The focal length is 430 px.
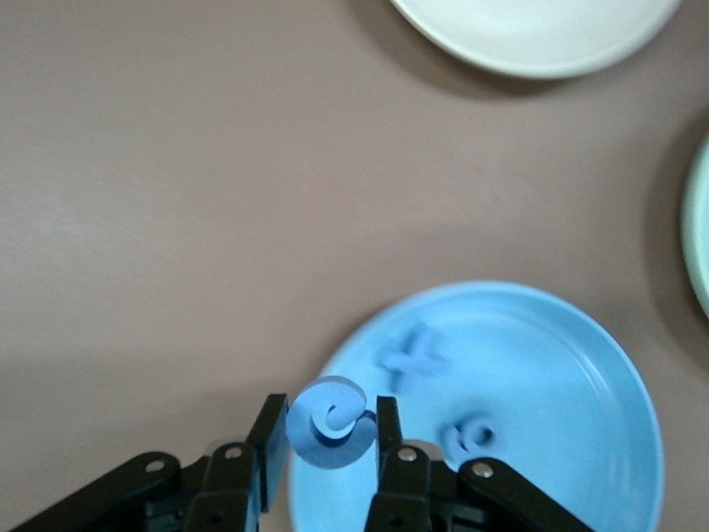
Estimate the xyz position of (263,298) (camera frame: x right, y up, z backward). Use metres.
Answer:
(-0.051, -0.015, -0.233)

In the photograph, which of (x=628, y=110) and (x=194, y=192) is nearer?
(x=194, y=192)

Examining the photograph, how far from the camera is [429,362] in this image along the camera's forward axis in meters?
0.229

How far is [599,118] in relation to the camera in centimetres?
25.8

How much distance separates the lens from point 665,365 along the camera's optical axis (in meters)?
0.260

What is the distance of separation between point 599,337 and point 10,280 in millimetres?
309

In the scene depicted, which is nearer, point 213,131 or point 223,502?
point 223,502

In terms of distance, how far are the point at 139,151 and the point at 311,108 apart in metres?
0.095

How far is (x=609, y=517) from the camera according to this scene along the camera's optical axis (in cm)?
24.0

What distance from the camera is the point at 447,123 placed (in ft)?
0.809

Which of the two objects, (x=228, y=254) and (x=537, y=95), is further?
(x=537, y=95)

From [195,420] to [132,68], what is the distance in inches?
7.51

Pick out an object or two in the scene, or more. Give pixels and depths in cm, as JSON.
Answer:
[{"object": "blue letter", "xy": [329, 421], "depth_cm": 15.3}]

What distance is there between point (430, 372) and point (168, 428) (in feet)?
0.465

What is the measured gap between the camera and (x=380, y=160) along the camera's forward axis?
0.793 ft

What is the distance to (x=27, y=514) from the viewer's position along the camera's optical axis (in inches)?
8.54

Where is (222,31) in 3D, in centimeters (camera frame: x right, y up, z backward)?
(-7.4, 13.1, -23.3)

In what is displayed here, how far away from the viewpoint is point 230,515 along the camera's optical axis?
0.086m
